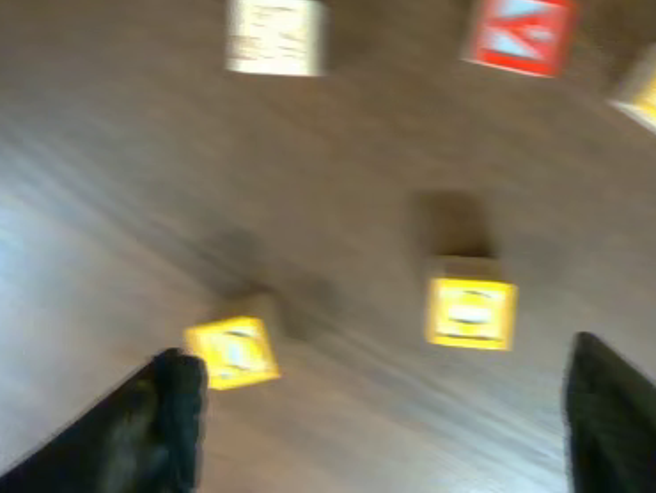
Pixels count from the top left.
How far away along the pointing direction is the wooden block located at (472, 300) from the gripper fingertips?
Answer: 124mm
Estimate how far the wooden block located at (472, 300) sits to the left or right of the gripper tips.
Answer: 46mm right
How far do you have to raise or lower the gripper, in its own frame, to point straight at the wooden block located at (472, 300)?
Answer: 82mm down
